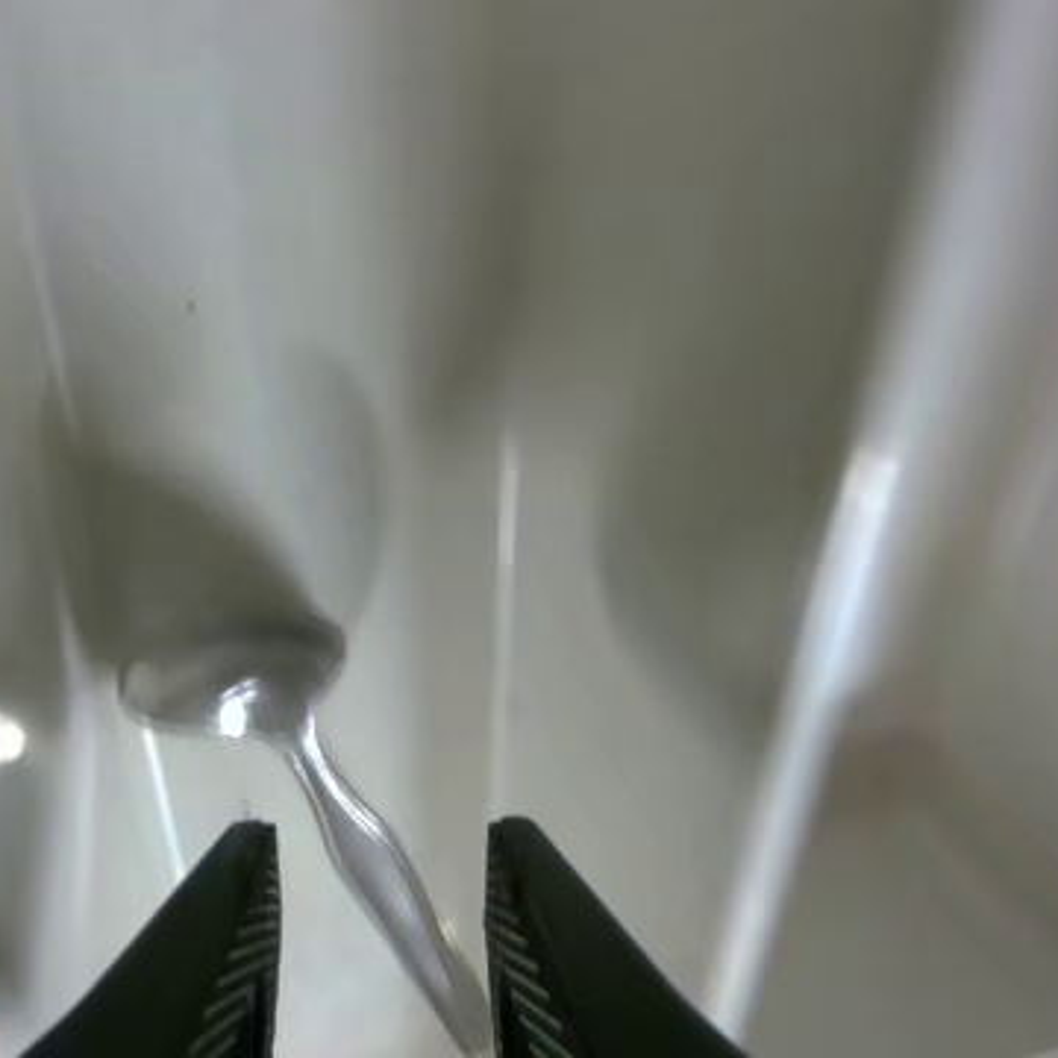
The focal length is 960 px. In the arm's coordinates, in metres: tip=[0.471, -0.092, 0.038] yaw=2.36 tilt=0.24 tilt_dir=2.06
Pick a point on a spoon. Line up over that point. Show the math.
Spoon: pixel (242, 683)
Where the gripper would land: (317, 636)
Gap right in the image ≈ -0.011 m
Gap up in the image ≈ -0.006 m
Image right, in the arm's axes = (cos(yaw), sin(yaw)) = (cos(2.36), sin(2.36)) = (-0.710, 0.704)
Image up, in the arm's axes = (-sin(yaw), cos(yaw)) = (-0.704, -0.710)
Move = gap right * image right + gap up * image up = -0.011 * (-0.710, 0.704) + (-0.006) * (-0.704, -0.710) = (0.012, -0.003) m
Target = tip + move = (0.471, -0.092) + (0.012, -0.003) = (0.483, -0.095) m
Distance to move = sqrt(0.012^2 + (-0.003)^2) = 0.012 m
Lined up before moving (within 0.02 m)? 0.012 < 0.02, so yes
